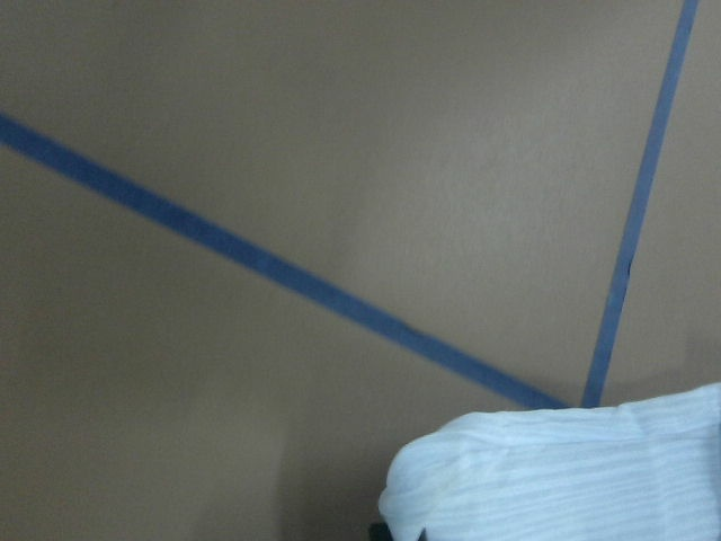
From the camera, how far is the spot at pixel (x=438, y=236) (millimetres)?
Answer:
240
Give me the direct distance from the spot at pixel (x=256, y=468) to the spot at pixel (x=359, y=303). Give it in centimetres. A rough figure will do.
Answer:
8
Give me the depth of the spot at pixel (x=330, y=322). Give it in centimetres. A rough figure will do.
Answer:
22
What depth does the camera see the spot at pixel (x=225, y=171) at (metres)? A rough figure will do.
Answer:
0.22
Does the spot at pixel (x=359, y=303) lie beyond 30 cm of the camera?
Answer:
No.
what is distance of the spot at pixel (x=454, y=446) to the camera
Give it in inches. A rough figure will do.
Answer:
7
